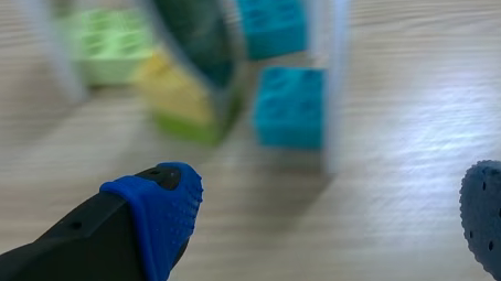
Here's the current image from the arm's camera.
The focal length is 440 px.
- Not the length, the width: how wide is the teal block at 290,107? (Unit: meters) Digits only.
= 0.031
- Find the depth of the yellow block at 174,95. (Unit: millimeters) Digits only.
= 187
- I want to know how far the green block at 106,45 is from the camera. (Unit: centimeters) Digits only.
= 21.0
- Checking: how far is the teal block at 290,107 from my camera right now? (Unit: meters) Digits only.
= 0.195
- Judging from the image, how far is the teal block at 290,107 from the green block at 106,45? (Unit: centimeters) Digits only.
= 9.7
